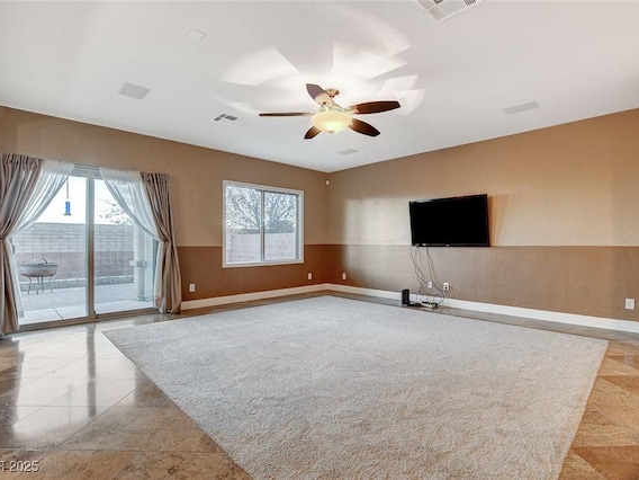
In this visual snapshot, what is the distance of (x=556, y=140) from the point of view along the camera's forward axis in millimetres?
4919

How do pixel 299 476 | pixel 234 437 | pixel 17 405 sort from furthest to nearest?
pixel 17 405
pixel 234 437
pixel 299 476

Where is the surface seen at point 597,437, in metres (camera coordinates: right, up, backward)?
(1.63, -1.16, -1.99)

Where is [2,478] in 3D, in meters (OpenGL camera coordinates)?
(-1.53, -1.15, -1.78)

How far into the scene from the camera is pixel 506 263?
5436mm

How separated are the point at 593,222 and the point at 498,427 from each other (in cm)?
387

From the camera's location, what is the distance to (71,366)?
3.32 metres

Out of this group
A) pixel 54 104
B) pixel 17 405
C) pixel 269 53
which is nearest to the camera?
pixel 17 405

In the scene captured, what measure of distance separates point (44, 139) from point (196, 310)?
314 centimetres

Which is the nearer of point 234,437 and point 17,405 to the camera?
point 234,437

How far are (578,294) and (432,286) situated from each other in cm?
224

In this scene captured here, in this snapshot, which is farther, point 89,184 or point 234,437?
point 89,184

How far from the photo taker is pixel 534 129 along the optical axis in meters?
5.07

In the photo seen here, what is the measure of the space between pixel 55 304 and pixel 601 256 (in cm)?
736

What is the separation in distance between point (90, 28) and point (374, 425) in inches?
141

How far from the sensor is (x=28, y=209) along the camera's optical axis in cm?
459

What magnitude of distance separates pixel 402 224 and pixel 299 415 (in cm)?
511

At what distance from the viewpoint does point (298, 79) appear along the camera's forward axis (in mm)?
3615

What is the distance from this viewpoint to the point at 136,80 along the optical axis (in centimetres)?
372

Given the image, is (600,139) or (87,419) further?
(600,139)

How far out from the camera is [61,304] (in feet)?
16.3

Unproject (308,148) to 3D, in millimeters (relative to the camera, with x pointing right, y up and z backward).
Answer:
(-180, 1621, -6257)

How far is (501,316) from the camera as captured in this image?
5288mm
